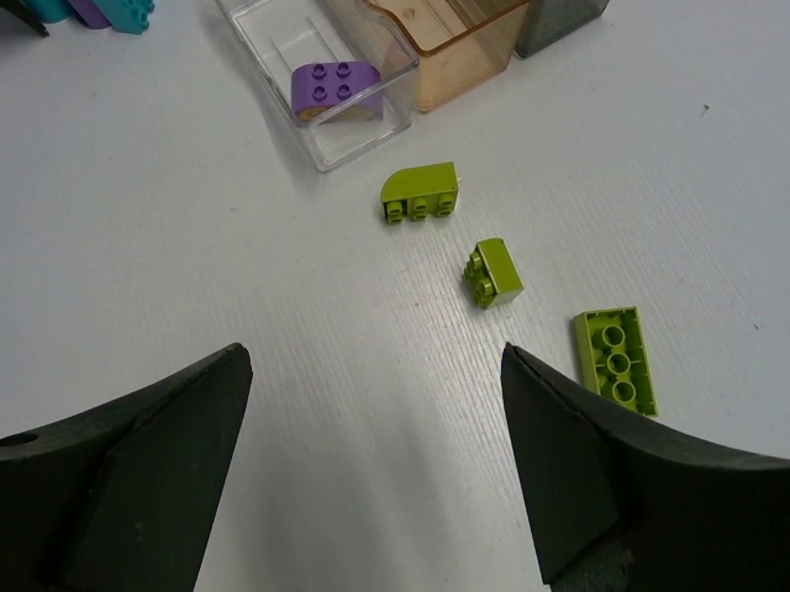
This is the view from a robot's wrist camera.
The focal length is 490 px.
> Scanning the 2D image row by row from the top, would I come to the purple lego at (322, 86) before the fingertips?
Yes.
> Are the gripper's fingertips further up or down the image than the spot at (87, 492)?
Up.
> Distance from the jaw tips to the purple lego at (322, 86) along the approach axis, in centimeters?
Around 22.5 centimeters.
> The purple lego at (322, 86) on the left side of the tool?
Yes.
